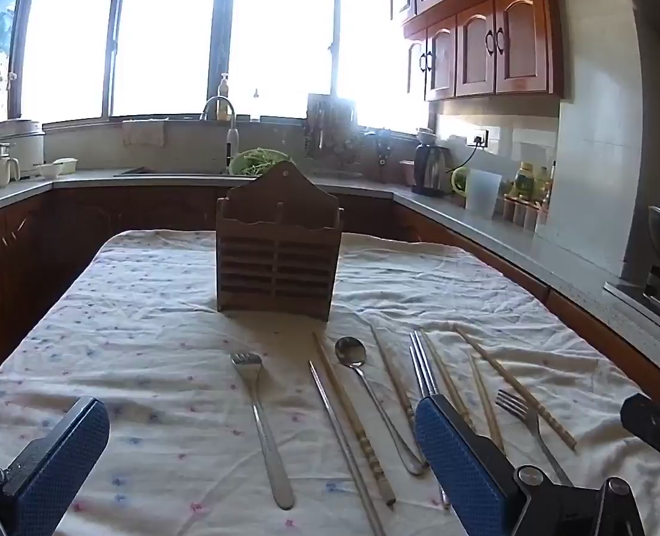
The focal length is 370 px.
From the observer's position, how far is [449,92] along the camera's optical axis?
1.504 metres

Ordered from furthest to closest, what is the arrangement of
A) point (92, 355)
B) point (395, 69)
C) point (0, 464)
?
point (395, 69), point (92, 355), point (0, 464)

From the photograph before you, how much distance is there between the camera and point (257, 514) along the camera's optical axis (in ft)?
0.625

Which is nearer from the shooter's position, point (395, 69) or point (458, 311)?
point (458, 311)

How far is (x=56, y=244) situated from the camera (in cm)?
126.2

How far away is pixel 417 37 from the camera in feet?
5.665

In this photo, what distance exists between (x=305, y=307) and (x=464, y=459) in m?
0.384

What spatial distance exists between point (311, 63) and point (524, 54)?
1303 mm

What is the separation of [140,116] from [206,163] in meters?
0.530

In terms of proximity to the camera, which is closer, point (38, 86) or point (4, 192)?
point (4, 192)

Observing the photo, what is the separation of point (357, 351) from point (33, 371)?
33.2cm

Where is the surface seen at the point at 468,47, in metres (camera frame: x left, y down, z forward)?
(-0.641, -0.944, 1.319)

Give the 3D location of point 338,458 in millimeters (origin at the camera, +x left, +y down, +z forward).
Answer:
(-11, 140, 250)

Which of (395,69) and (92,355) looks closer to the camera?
(92,355)

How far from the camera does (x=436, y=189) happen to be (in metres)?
1.596

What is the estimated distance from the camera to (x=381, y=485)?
0.745 feet

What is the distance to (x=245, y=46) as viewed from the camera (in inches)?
72.06

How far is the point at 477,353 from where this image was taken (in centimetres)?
42.9

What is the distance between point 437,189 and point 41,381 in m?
1.609

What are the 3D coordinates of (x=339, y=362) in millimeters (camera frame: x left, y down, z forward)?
(-11, 96, 374)

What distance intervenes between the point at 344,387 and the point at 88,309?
323mm

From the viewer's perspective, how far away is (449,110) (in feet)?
6.611

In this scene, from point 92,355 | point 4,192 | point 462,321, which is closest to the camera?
point 92,355
